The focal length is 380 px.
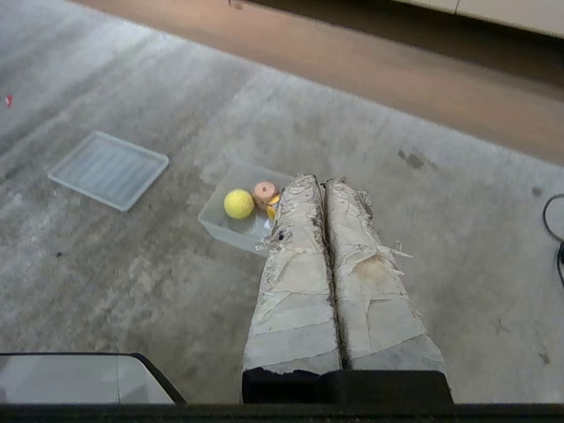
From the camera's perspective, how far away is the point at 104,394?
433mm

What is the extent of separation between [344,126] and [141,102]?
0.603 metres

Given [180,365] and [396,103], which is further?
[396,103]

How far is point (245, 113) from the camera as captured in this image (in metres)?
1.060

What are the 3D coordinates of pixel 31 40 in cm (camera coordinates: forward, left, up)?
(137.7, 91.4, 62.2)

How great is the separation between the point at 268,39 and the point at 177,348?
1034mm

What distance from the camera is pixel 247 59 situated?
1220 mm

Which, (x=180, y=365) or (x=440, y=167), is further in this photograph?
(x=440, y=167)

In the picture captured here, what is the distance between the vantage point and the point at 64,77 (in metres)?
1.222

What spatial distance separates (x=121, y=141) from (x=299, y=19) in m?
0.773

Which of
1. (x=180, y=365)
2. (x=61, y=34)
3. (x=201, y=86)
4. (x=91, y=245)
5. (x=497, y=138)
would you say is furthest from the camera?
(x=61, y=34)

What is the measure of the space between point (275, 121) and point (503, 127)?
59.9 cm

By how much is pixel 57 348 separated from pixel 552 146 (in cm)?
119.9

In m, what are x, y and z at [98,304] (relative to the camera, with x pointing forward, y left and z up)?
(0.760, 0.370, -0.186)

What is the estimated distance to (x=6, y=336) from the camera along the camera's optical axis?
734 millimetres

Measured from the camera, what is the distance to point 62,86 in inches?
47.10

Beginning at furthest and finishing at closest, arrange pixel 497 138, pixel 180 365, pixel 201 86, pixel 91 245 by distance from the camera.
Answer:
pixel 201 86 → pixel 497 138 → pixel 91 245 → pixel 180 365

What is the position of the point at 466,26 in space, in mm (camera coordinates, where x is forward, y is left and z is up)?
(1252, -623, 624)

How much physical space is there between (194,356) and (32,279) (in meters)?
0.407

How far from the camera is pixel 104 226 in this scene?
34.15 inches

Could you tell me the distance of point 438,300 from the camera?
28.16 inches

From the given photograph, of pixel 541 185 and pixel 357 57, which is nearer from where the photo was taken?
pixel 541 185

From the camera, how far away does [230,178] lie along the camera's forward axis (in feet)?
2.999
